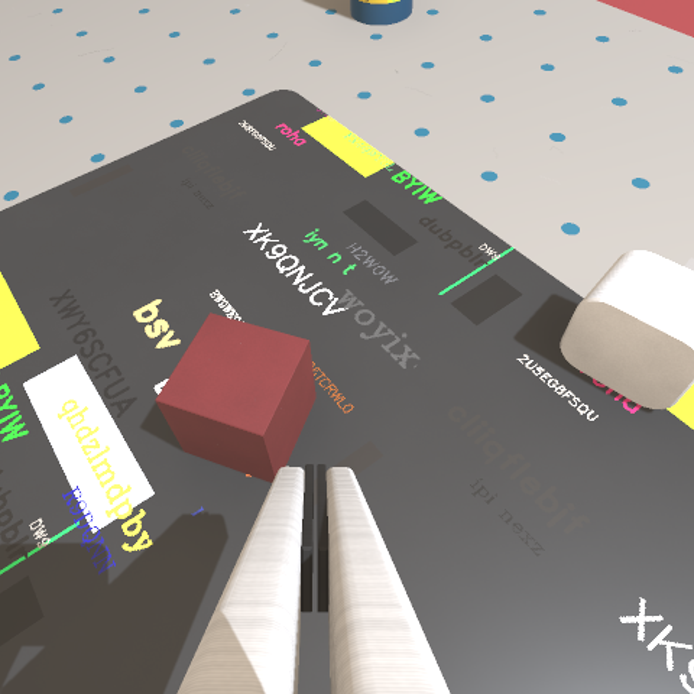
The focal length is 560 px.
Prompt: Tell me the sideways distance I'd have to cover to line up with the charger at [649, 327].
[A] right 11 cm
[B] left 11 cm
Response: A

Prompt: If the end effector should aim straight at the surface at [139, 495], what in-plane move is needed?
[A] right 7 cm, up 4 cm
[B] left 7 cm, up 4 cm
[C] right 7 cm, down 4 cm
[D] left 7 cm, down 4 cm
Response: D

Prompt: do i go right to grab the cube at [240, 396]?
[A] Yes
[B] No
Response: B

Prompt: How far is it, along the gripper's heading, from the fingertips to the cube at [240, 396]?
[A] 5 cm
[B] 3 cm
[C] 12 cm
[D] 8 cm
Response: D

